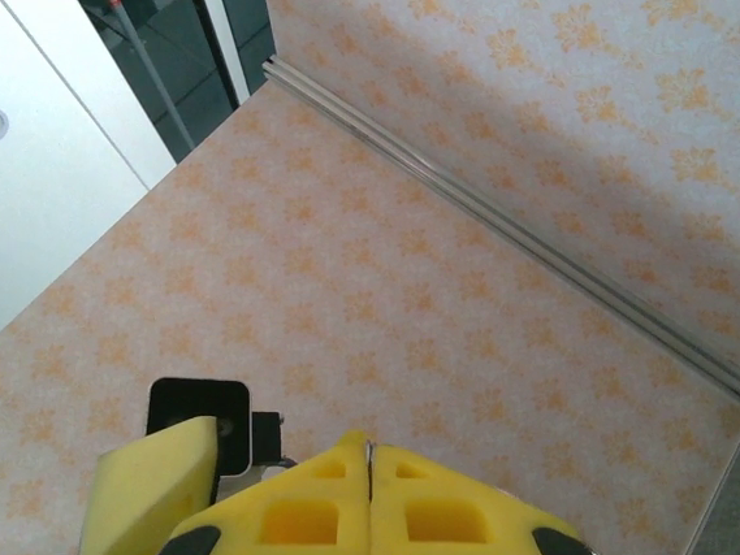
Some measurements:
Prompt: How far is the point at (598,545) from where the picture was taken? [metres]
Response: 0.692 metres

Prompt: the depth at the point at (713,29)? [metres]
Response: 0.432 metres

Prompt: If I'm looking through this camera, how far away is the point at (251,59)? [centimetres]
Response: 343.4 centimetres

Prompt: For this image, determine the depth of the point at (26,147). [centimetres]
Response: 186.1 centimetres

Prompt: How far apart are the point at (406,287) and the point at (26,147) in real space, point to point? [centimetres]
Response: 175.4 centimetres

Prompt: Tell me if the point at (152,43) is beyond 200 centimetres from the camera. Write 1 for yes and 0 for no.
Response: 1

